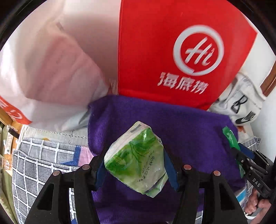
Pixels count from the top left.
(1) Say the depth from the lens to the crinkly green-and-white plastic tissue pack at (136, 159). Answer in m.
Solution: 0.088
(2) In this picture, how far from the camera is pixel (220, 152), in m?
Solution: 0.191
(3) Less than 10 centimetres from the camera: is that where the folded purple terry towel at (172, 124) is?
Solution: No
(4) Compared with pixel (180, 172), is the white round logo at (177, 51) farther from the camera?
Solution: Yes
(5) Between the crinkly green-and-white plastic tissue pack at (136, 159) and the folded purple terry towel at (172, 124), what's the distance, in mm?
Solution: 144
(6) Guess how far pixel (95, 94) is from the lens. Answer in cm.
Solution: 16.4
